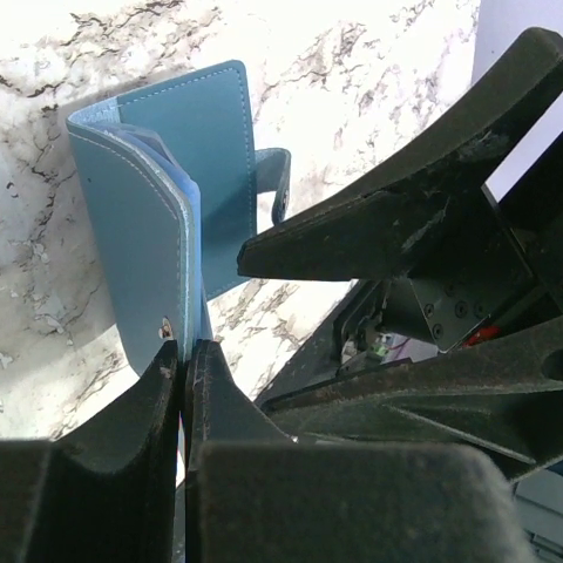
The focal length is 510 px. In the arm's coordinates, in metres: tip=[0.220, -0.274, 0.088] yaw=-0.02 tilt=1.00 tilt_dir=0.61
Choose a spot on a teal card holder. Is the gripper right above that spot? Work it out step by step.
Teal card holder: at (163, 199)
Spot straight below the gripper: (33, 292)
Offset right in the image ≈ -0.010 m (measured parallel to the ground, though from here the point appears right of the landing spot)
Offset up in the image ≈ 0.046 m
Image right, in the arm's axes = (cos(yaw), sin(yaw)) = (cos(-0.02), sin(-0.02)) = (1.000, -0.020)
Image up, in the arm's axes = (-sin(yaw), cos(yaw)) = (0.020, 1.000)
Move = offset right × image right + offset up × image up = -0.010 × (1.000, -0.020) + 0.046 × (0.020, 1.000) = (-0.009, 0.046) m
New position = tip + move = (0.220, -0.274) + (-0.009, 0.046) = (0.211, -0.228) m
Length of the move = √((-0.009)² + 0.046²) = 0.047 m
Lined up (within 0.02 m)? 0.047 ≥ 0.02, so no
